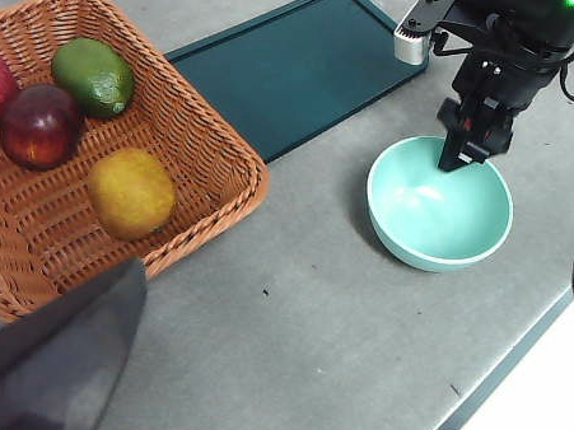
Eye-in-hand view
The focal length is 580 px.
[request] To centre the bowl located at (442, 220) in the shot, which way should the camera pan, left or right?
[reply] right
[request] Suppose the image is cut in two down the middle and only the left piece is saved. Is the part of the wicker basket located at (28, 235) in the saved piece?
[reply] yes
